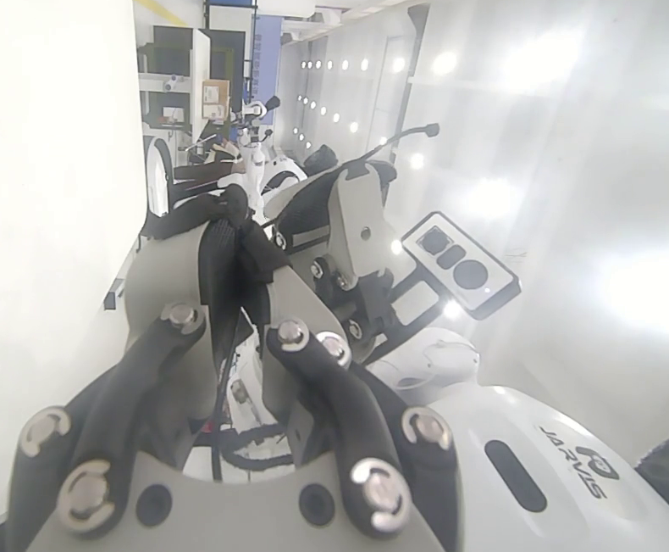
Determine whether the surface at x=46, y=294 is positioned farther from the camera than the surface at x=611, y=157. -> no
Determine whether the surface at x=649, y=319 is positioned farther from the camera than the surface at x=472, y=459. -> yes
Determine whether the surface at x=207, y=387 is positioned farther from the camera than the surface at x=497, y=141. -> no
